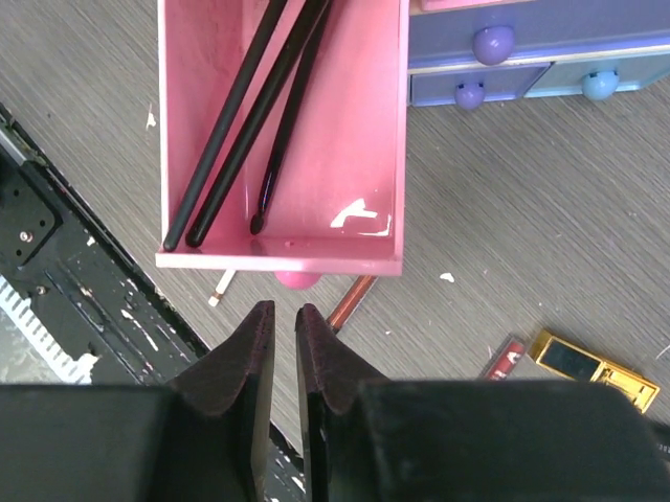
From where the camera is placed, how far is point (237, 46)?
0.617 feet

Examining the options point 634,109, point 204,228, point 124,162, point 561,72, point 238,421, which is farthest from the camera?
point 124,162

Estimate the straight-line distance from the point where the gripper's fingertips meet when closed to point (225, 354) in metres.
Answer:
0.053

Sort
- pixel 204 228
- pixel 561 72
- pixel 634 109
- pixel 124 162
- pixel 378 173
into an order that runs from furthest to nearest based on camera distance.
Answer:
pixel 124 162 → pixel 634 109 → pixel 561 72 → pixel 378 173 → pixel 204 228

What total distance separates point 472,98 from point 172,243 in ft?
0.743

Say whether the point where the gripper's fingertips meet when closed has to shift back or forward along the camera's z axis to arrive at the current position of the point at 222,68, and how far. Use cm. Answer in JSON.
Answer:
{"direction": "forward", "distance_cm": 2.7}

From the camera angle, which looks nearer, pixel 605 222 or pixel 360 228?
pixel 360 228

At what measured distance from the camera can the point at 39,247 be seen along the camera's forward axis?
403mm

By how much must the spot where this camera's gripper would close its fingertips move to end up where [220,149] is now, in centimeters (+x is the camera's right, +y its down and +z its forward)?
(-2.2, -5.5, 0.3)

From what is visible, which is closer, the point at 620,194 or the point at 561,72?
the point at 561,72

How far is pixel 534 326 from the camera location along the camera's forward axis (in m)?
0.347

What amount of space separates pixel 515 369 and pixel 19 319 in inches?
17.70

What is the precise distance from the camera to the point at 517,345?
340mm

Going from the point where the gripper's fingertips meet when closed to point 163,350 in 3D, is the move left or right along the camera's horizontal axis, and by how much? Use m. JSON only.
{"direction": "left", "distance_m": 0.138}

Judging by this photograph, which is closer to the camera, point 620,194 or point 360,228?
point 360,228

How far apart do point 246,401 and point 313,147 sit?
0.442ft

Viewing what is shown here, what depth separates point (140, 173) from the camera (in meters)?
0.387

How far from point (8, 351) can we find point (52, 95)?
255 millimetres

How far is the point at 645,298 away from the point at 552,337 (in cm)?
7.3

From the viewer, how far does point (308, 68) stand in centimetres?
18.6

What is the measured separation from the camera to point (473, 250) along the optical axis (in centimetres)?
35.0

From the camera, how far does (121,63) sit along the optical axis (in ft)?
1.253

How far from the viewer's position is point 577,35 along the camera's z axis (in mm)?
234

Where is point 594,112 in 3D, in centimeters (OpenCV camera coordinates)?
(17.8, -9.6, 33.0)

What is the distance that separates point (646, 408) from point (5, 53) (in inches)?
23.66

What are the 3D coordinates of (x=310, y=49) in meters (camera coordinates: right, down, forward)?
(-0.010, -0.082, 0.185)

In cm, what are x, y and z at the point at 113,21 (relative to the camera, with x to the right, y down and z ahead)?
(-19.4, -20.2, 38.1)
